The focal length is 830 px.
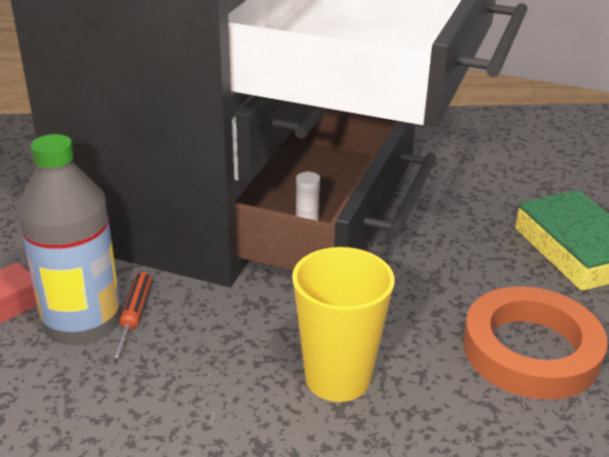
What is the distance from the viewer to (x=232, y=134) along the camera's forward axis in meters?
0.701

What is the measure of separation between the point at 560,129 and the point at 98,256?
2.115 feet

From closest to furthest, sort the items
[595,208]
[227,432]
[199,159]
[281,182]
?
[227,432], [199,159], [595,208], [281,182]

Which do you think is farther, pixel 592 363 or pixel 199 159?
pixel 199 159

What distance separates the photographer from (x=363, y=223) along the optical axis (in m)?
0.772

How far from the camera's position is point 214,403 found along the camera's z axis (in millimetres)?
652

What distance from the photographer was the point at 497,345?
67.8 centimetres

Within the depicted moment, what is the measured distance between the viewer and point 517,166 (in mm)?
974

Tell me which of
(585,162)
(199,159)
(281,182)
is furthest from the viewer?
(585,162)

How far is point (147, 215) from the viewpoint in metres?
0.763

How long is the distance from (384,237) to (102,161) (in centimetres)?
29.2

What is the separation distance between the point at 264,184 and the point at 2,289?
0.296 meters

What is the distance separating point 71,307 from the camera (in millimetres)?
683

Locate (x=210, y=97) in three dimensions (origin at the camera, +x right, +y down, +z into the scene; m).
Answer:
(-0.076, -0.106, 0.669)

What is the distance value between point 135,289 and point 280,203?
19.2 cm

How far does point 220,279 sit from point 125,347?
0.378 feet

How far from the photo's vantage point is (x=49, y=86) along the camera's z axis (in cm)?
72.3

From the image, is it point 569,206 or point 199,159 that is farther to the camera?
point 569,206

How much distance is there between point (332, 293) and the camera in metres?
0.666

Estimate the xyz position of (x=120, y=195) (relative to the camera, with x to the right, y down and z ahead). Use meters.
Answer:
(-0.170, -0.030, 0.762)

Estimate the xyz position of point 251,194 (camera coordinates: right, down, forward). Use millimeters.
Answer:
(-56, -36, 875)

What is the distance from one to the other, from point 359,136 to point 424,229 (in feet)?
0.488
